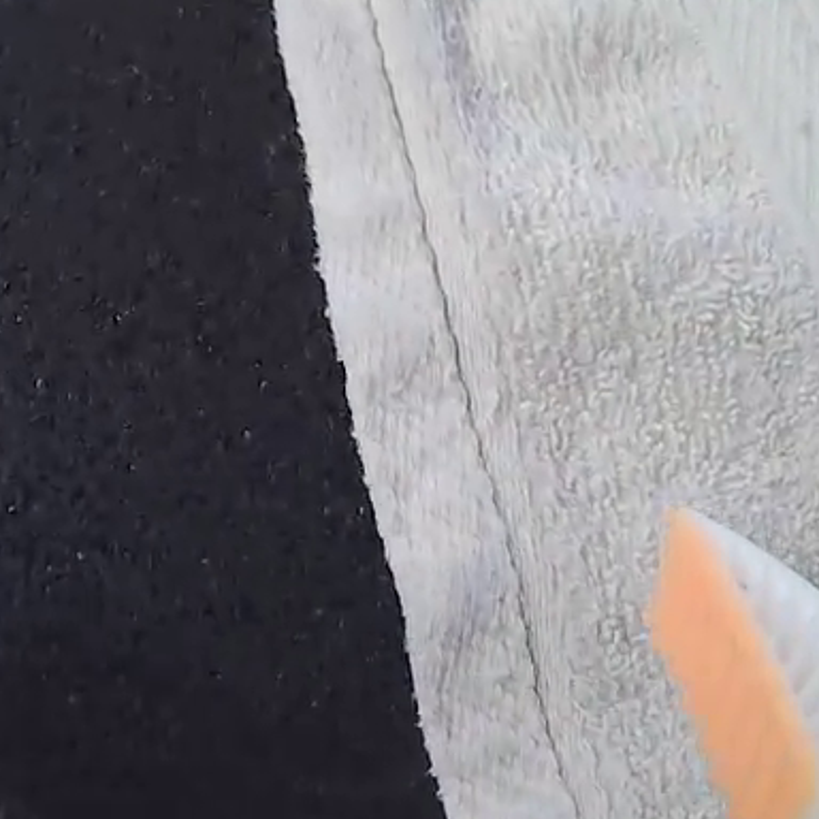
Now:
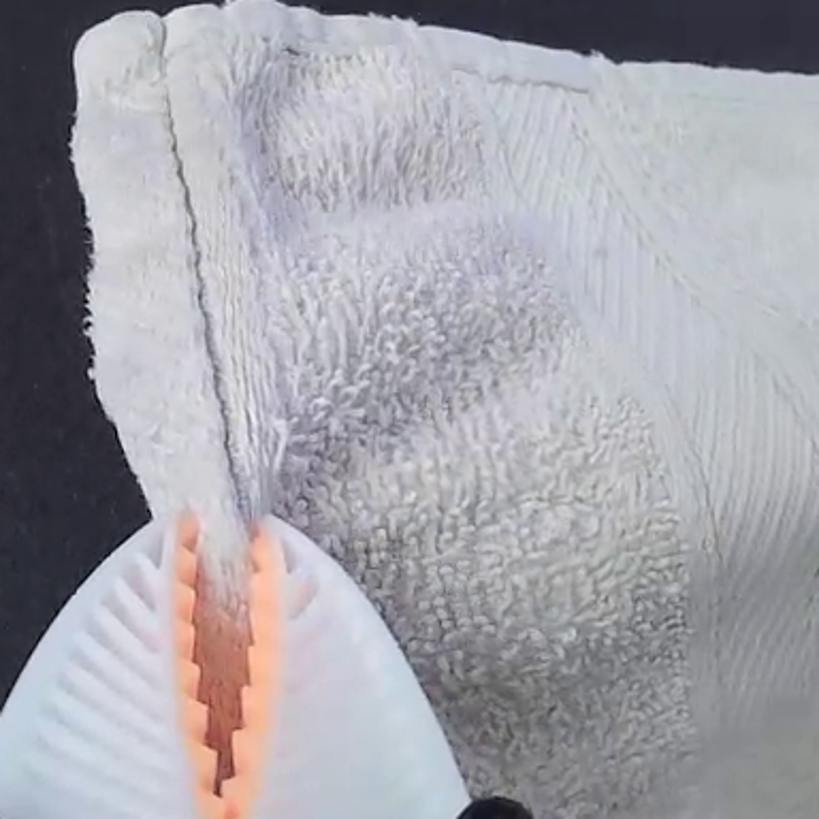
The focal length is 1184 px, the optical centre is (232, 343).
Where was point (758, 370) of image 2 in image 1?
out of view
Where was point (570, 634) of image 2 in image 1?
out of view
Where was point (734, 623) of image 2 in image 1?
out of view
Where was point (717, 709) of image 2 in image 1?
out of view
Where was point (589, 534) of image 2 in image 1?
out of view
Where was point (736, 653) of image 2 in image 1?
out of view
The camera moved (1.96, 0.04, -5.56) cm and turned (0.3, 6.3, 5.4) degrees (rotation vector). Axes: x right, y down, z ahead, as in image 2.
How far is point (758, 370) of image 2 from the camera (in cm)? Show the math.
Same point in image 1: out of view, so can't triangulate
Depth ≈ 15.4 cm
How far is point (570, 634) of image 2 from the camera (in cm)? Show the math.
Same point in image 1: out of view, so can't triangulate
Depth ≈ 14.1 cm
